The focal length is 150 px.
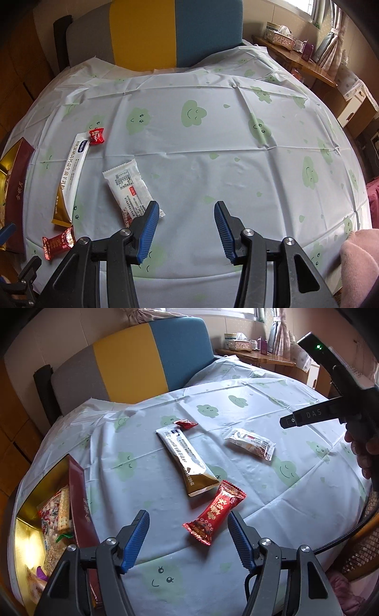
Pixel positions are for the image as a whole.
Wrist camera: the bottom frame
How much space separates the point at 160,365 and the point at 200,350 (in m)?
0.287

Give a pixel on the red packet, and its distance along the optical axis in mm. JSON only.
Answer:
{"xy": [214, 513], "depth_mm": 153}

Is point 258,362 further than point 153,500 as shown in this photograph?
Yes

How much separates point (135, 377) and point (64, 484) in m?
0.777

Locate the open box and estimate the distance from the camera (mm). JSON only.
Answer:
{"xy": [78, 488], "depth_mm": 181}

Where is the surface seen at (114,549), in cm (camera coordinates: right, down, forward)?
(-4.2, 4.3, 6.7)

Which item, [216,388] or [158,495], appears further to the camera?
[216,388]

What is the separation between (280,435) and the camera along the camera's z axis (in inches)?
9.50

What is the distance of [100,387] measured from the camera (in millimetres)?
660

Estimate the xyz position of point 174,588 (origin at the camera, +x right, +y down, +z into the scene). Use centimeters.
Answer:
(-1.5, 12.4, 11.9)

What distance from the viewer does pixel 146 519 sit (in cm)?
11.2

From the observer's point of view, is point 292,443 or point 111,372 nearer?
point 292,443

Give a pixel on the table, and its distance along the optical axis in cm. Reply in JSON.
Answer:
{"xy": [296, 502], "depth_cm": 15.8}

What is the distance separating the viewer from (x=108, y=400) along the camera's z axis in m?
0.733

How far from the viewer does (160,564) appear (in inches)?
5.42

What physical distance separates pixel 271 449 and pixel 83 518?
0.996 ft

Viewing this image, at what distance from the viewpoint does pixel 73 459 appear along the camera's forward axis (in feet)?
0.706

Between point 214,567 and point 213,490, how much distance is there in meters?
0.098

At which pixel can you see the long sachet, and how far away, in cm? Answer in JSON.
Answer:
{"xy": [187, 459], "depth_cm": 21.2}

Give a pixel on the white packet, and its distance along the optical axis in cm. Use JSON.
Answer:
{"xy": [251, 443], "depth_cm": 21.8}

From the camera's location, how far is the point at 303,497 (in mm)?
159

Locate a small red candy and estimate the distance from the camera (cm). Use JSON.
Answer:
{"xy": [186, 424], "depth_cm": 26.9}

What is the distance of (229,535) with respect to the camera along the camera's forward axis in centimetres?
15.0
